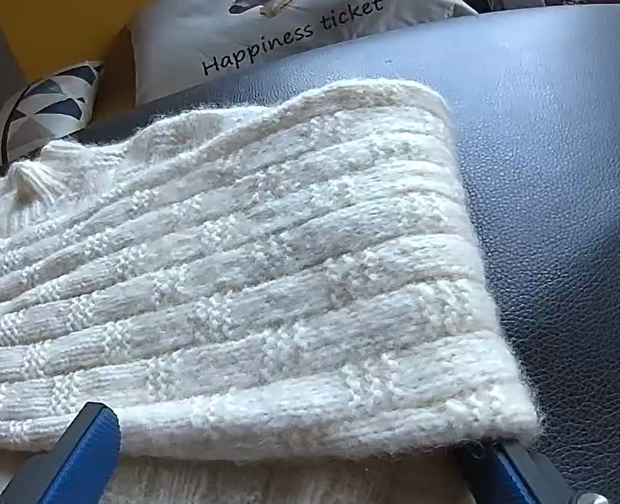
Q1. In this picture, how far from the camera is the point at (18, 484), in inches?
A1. approx. 2.9 in

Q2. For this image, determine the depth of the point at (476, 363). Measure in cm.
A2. approx. 10.0 cm

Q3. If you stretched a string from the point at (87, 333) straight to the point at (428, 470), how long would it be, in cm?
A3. approx. 11.9 cm

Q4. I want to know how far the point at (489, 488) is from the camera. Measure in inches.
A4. approx. 3.5 in

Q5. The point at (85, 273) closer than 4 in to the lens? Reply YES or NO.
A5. NO

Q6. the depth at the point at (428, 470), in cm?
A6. approx. 10.0 cm

